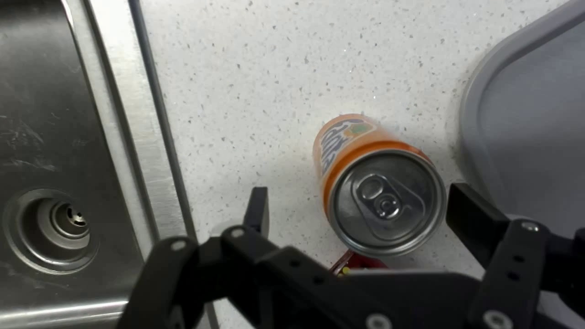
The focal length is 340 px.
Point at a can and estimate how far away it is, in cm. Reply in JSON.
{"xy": [382, 186], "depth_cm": 15.6}
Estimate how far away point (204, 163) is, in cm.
25.9
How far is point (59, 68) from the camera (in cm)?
34.5
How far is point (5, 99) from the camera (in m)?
0.36
